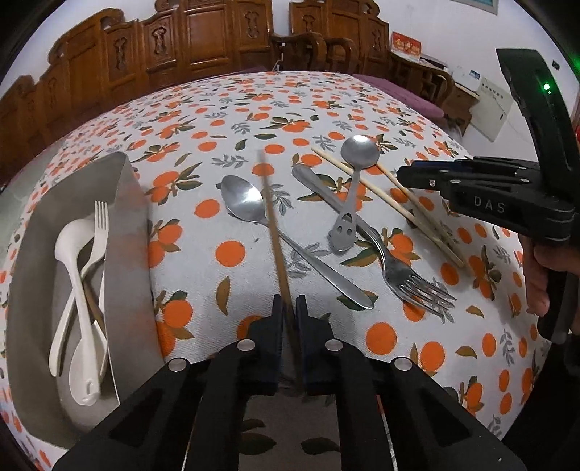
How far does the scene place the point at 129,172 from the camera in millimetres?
131

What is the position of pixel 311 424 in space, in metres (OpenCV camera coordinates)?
(0.012, 0.096, 0.092)

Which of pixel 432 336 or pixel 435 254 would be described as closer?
pixel 432 336

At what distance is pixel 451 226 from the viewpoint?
0.182 m

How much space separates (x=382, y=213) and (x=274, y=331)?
14.1 cm

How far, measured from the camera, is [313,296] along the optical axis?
13.6 cm

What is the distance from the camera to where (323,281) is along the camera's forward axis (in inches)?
5.60

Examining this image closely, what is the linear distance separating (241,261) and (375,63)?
1.594 meters

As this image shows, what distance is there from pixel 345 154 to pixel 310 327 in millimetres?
186

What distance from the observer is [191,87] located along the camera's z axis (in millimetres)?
394

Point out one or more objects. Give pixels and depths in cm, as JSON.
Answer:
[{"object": "brown chopstick", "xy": [275, 236], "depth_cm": 16.0}, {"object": "steel spoon", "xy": [243, 202], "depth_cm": 16.6}, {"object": "steel fork", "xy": [416, 279], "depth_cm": 14.5}, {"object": "white fork", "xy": [99, 225], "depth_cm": 13.0}, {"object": "metal tray", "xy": [133, 225], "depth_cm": 12.7}]

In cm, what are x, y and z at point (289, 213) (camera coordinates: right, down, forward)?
(0.0, -2.5, 17.3)

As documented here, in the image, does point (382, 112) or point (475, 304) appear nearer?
point (475, 304)

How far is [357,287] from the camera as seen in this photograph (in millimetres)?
141

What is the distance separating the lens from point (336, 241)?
156 mm

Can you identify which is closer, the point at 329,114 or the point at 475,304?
the point at 475,304

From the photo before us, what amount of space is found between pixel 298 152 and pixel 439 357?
0.751ft

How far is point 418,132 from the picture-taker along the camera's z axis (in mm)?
308
